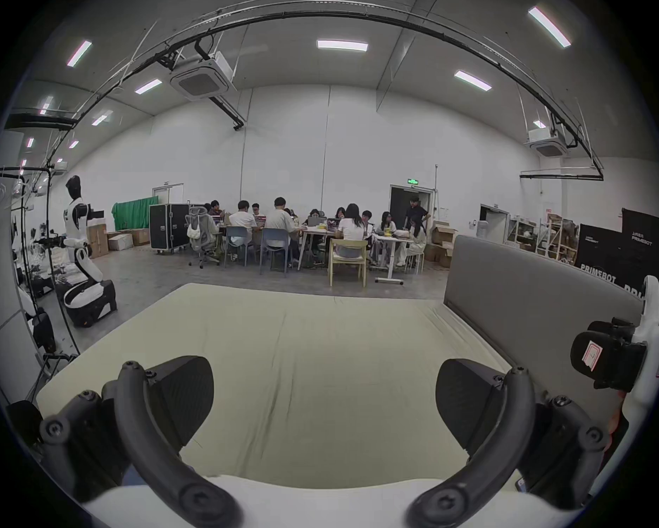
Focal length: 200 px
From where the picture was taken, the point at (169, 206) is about 3.76 m away.
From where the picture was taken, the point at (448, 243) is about 5.09 m away.
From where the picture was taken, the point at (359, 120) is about 5.10 m away.
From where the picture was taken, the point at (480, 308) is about 0.92 m away.
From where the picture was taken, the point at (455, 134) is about 5.13 m away.
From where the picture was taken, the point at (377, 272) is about 3.91 m away.
